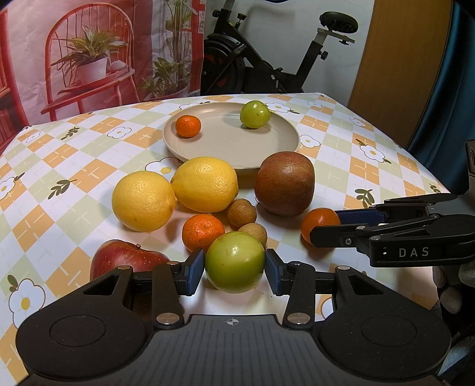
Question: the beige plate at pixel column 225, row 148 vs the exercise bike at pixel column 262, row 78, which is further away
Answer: the exercise bike

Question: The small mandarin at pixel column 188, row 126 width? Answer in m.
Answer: 0.039m

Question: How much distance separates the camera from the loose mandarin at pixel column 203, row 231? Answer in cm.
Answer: 18.0cm

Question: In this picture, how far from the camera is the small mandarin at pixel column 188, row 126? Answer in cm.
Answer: 30.4cm

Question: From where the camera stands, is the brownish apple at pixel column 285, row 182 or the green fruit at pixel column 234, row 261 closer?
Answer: the green fruit

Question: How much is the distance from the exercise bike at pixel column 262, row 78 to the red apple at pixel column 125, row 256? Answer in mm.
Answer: 1296mm

